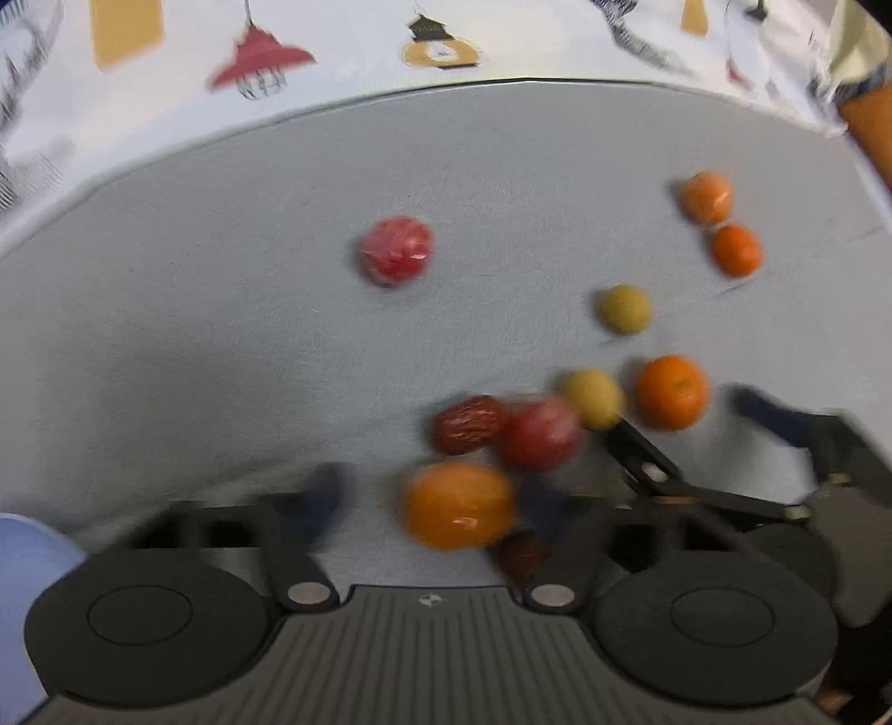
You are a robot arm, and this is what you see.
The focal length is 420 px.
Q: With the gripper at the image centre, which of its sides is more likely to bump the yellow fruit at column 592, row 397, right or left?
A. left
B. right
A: B
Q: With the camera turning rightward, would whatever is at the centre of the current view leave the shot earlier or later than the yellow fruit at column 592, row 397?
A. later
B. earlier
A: B
